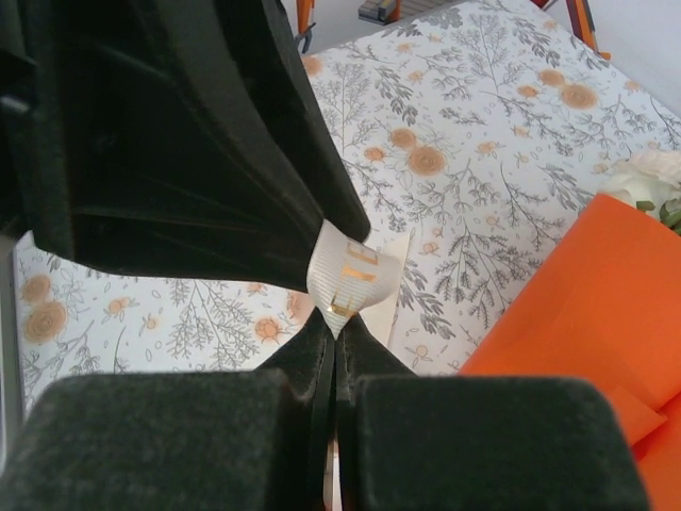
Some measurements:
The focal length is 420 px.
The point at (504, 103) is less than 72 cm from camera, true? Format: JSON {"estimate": true}
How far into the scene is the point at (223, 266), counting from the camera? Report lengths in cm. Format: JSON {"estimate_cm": 12.4}
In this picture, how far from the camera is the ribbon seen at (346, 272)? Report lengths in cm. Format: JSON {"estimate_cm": 11.4}
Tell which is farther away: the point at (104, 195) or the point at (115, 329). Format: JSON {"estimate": "point at (115, 329)"}
